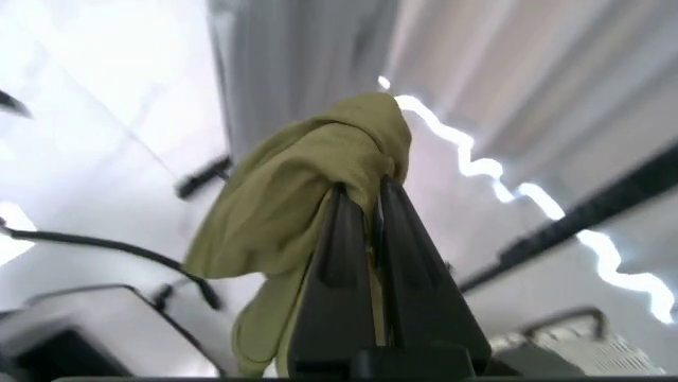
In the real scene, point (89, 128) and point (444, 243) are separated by 115 cm, point to point.
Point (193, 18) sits 136 cm from the camera.
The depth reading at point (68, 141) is 100 cm.
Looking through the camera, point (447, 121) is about 127 cm away.
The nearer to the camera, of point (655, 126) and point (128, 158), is point (655, 126).
